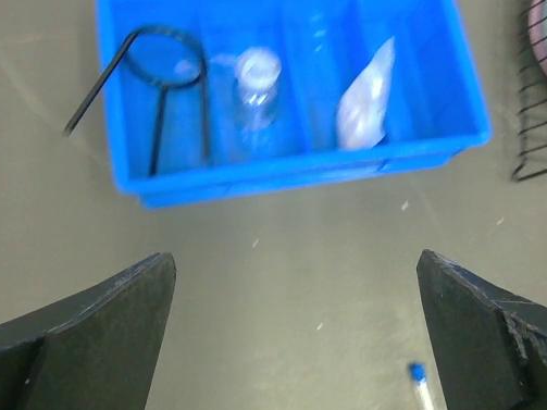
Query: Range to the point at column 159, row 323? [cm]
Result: ~13.4 cm
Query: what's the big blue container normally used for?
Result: holding or storing small items
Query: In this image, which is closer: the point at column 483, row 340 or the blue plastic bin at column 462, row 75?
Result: The point at column 483, row 340
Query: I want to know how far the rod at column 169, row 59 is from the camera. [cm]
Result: ~47.1 cm
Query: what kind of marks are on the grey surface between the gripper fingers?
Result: small scattered white specks
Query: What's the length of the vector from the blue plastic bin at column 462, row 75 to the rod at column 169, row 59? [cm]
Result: ~30.9 cm
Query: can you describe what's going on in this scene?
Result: a gripper with two dark fingers is over a grey surface, facing a blue plastic bin that holds a bent black wire piece, a small clear bottle and a whitish plastic-looking item. part of a black wire basket with something pink in it shows at the right edge. a thin white item with a blue end lies near the right finger.
